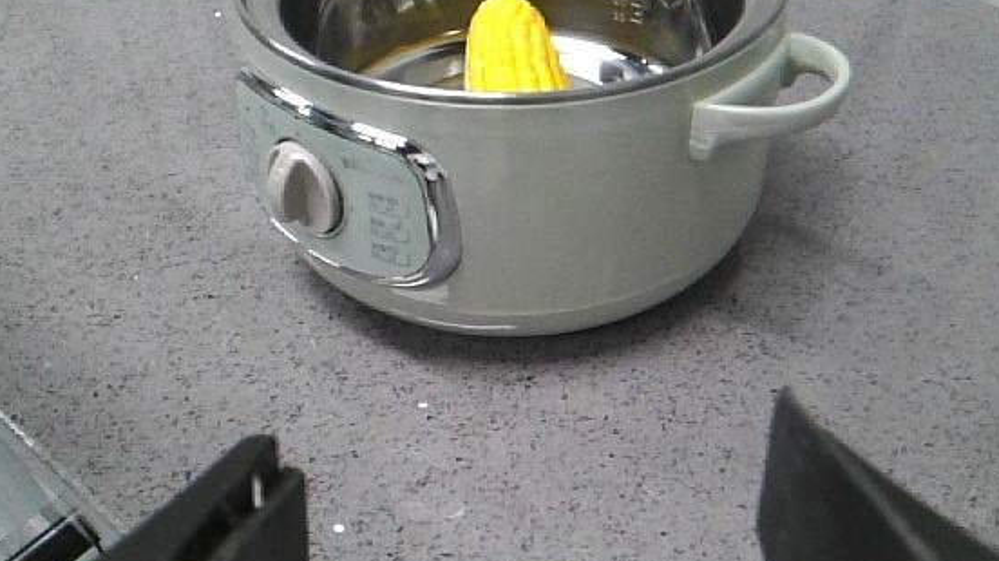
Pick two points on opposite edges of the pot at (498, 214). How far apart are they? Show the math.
Real size ~ 23.7 cm
Edge pixels: (239, 105), (844, 94)
Size in the image = sqrt((844 - 239)**2 + (105 - 94)**2) = 605 px
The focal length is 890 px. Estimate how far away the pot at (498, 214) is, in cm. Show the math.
Distance = focal length * real size / size in the image = 890 * 23.7 / 605 = 34.9 cm
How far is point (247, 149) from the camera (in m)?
0.389
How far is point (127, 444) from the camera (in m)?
0.369
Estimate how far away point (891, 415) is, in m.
0.370
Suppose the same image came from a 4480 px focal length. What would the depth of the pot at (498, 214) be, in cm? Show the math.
Distance = focal length * real size / size in the image = 4480 * 23.7 / 605 = 175.5 cm
